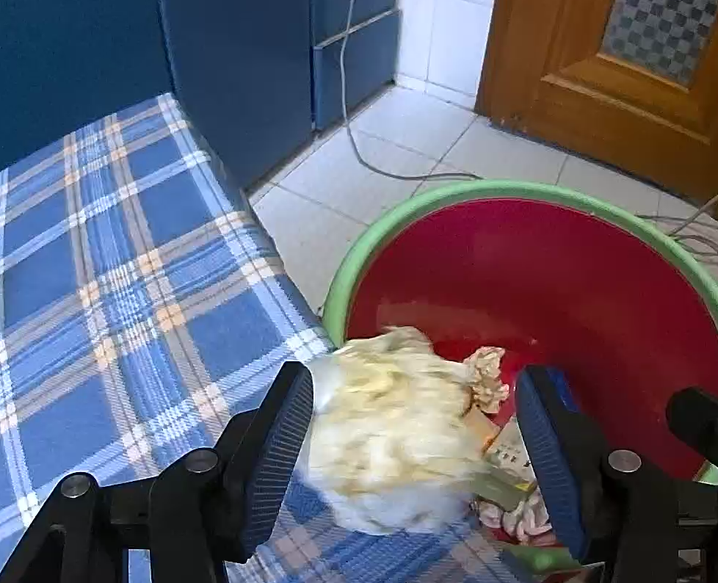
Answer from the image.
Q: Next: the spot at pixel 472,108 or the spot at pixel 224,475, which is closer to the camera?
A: spot at pixel 224,475
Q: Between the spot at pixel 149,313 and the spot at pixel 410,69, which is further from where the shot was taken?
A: spot at pixel 410,69
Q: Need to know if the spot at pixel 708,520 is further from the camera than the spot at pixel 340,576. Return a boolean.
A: false
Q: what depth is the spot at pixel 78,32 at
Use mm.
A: 457
